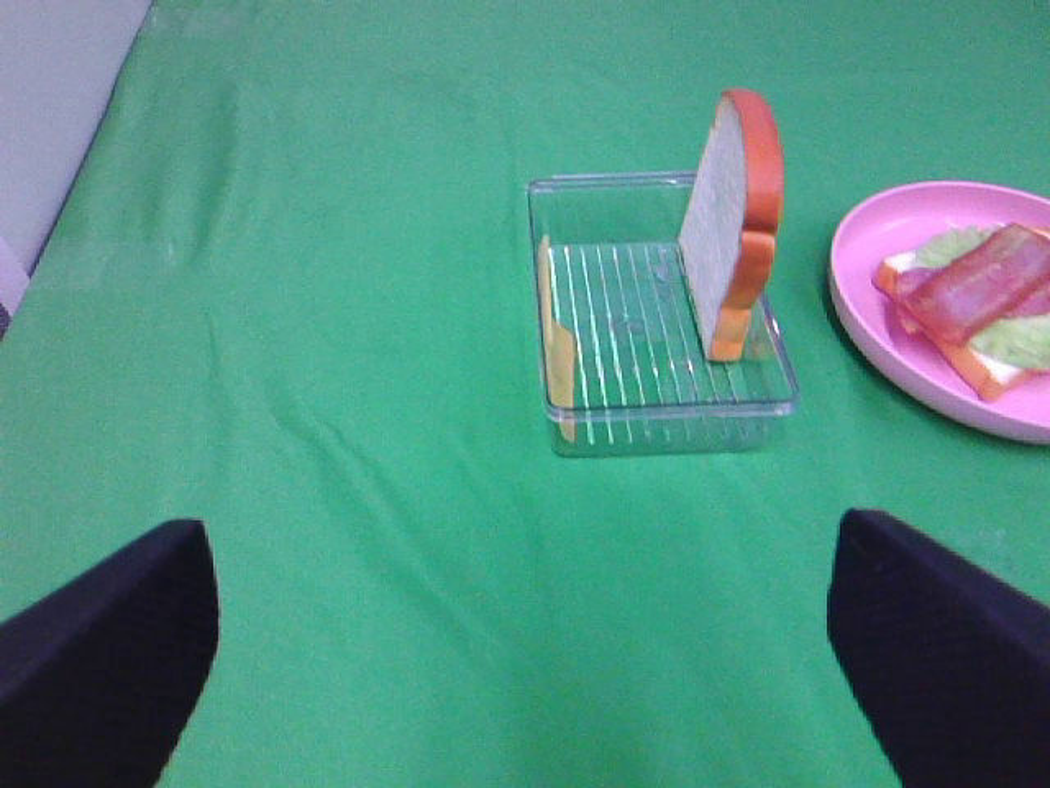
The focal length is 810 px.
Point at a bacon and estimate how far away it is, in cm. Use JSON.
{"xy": [990, 283], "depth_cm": 49.4}
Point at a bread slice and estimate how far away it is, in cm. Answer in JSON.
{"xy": [727, 238], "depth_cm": 44.5}
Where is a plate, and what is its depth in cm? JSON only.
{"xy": [903, 217], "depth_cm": 56.2}
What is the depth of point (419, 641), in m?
0.386
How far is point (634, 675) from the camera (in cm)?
37.8
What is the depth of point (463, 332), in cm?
50.8
